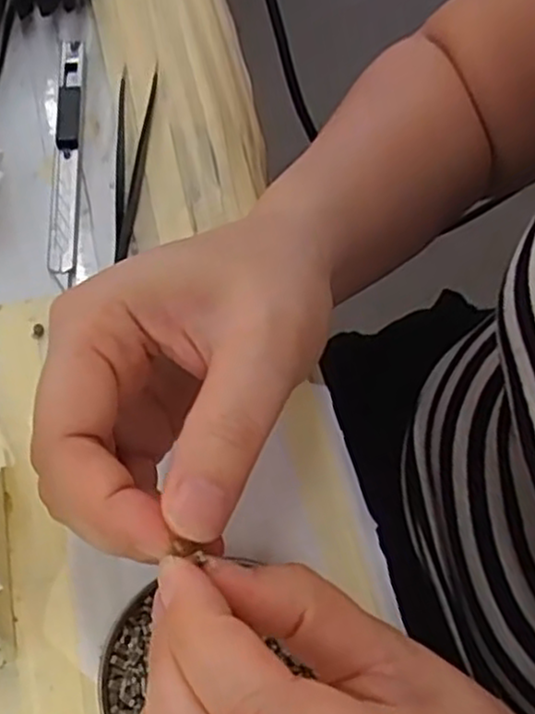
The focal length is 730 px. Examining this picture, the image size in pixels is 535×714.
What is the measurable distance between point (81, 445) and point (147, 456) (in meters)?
0.055

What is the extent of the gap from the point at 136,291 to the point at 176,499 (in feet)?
0.194

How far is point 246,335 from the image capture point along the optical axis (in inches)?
7.38

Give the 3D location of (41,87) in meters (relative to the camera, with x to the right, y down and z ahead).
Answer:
(-0.107, -0.123, 0.353)

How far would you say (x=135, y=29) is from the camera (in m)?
0.364

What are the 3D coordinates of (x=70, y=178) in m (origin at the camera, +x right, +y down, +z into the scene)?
(-0.087, -0.076, 0.326)

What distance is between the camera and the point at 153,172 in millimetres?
328

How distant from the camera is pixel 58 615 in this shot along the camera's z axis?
22.9 centimetres

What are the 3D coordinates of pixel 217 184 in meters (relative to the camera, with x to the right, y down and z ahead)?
(-0.024, -0.073, 0.333)

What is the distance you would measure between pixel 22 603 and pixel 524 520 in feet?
0.672

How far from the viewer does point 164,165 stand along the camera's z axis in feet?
1.084

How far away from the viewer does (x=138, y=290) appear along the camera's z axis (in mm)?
196

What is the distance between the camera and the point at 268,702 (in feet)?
0.436

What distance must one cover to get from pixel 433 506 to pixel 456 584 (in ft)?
0.128

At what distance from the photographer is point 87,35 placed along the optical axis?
371 millimetres

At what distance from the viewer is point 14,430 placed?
0.263m

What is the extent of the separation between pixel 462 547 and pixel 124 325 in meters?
0.218
